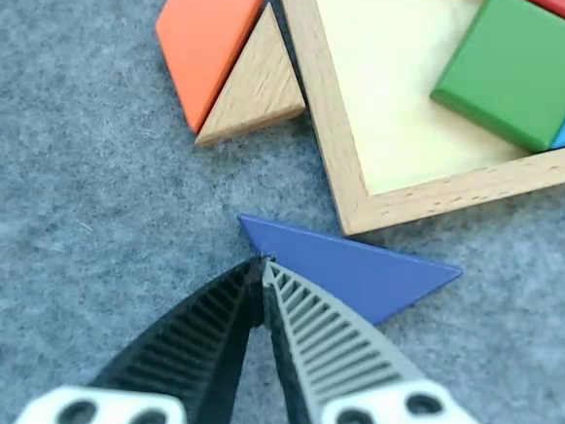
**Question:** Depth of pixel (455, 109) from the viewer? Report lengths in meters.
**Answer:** About 0.126 meters.

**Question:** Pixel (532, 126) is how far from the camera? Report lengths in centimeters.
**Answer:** Approximately 12.0 centimeters.

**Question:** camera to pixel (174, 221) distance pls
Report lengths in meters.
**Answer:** The camera is 0.134 meters from pixel (174, 221).

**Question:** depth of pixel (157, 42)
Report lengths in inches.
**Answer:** Depth: 5.4 inches.

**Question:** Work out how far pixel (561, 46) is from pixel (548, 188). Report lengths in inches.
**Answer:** Roughly 1.6 inches.

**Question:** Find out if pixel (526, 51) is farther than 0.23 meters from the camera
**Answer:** no

